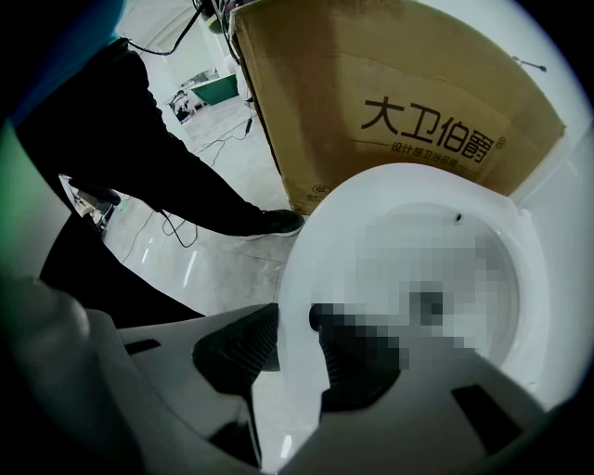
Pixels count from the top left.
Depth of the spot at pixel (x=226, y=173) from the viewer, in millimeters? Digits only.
872
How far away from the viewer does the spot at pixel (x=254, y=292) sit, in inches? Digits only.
19.9
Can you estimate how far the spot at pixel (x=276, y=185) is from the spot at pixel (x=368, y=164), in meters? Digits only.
0.528
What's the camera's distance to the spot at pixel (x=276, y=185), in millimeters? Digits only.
739
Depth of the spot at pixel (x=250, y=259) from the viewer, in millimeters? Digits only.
563
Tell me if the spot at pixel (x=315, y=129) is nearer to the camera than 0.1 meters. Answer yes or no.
no
